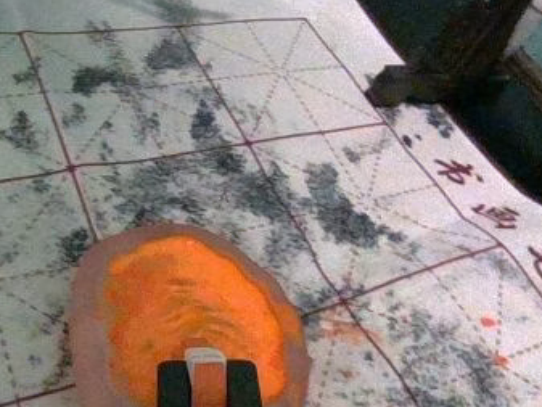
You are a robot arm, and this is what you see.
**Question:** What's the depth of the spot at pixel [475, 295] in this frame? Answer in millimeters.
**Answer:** Looks like 316 millimeters.

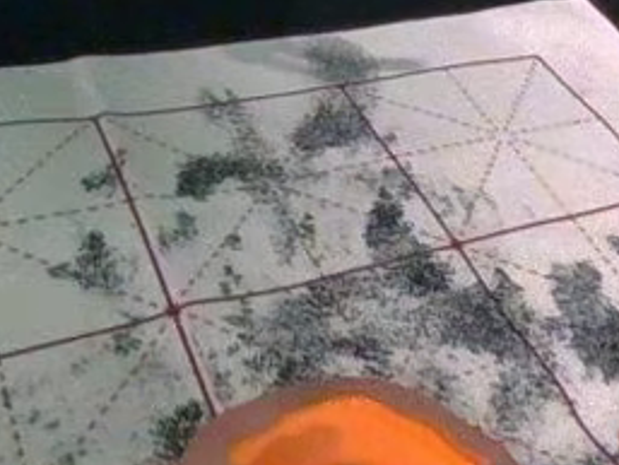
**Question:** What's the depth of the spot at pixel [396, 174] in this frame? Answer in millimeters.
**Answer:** Looks like 353 millimeters.

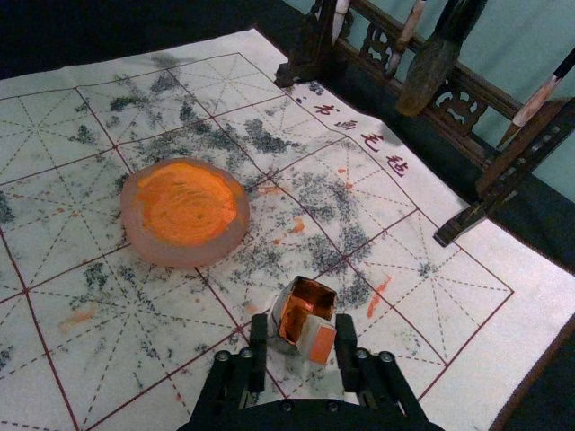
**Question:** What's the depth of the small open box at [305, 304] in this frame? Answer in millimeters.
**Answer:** Looks like 211 millimeters.

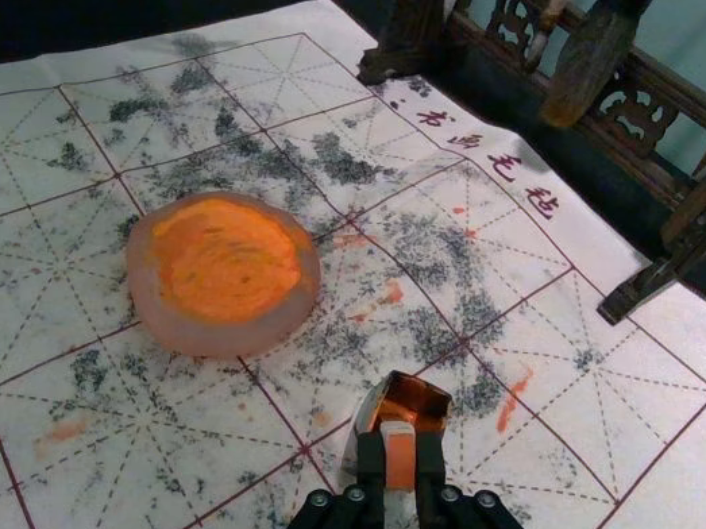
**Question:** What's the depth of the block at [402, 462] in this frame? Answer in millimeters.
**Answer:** Looks like 150 millimeters.

